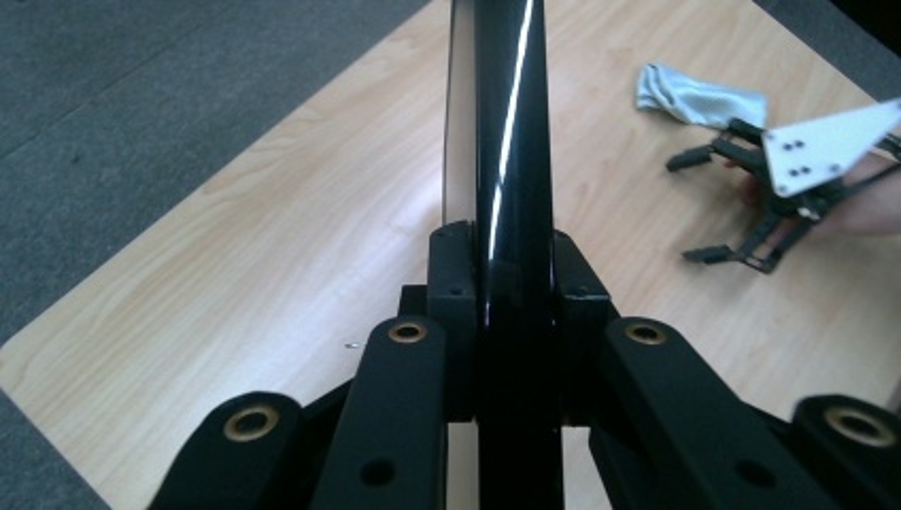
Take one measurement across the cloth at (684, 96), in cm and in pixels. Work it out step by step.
Real size ≈ 13.7 cm
Edge pixels: (636, 83), (765, 120)
Size in the image = sqrt((765 - 636)^2 + (120 - 83)^2) = 134 px
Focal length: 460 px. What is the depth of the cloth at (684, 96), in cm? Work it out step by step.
Distance = focal length * real size / size in the image = 460 * 13.7 / 134 = 47.0 cm
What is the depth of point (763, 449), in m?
0.052
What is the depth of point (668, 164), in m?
0.457
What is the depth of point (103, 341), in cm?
36.9
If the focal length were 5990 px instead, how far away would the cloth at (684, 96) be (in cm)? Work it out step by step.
Distance = focal length * real size / size in the image = 5990 * 13.7 / 134 = 612.4 cm
